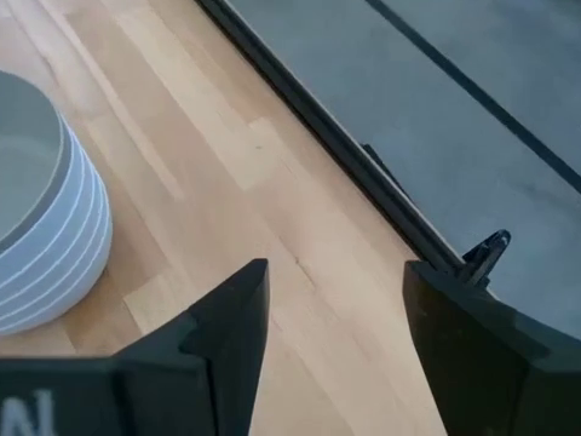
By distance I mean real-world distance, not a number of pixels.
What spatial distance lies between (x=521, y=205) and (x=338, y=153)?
1348 mm

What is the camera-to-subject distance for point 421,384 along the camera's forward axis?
0.321 meters

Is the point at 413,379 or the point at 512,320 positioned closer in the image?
the point at 512,320

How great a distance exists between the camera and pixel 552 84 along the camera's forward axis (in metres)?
1.772

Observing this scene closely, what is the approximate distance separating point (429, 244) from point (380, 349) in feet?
0.348

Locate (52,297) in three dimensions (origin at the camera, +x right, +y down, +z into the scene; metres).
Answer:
(-0.157, 0.052, 0.258)

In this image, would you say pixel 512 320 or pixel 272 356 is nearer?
pixel 512 320

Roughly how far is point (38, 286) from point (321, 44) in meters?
1.701

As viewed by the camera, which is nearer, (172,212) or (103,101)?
(172,212)

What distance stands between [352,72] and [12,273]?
1641 mm

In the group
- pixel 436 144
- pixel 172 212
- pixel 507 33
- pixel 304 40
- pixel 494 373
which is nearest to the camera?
pixel 494 373

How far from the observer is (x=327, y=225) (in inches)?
14.67

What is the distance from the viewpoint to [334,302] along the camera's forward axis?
34.3 cm

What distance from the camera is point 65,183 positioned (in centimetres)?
23.3

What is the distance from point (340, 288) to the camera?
1.143 ft

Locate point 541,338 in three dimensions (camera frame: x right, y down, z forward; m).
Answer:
(0.041, 0.020, 0.063)

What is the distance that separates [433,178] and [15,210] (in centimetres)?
141.4

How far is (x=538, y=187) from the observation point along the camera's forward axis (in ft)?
4.967

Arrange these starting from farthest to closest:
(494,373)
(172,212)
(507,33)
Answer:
(507,33)
(172,212)
(494,373)

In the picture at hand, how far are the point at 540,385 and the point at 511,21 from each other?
2378 mm

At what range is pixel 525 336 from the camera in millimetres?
64

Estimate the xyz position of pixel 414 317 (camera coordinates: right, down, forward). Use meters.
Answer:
(0.030, 0.024, 0.096)

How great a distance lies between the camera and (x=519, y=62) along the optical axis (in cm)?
180.9
